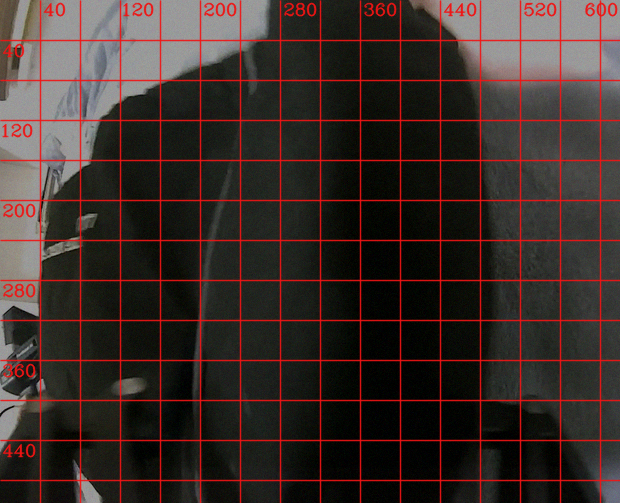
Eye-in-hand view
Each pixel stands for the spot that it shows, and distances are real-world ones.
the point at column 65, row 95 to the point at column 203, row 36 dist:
28.0 inches
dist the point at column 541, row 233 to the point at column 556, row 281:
0.5 inches
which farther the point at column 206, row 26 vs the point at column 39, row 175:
the point at column 39, row 175
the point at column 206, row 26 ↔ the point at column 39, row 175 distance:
43.3 inches
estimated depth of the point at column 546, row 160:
2.7 inches
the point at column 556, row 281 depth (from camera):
2.6 inches
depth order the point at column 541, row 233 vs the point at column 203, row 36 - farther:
the point at column 203, row 36
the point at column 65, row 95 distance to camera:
23.7 inches
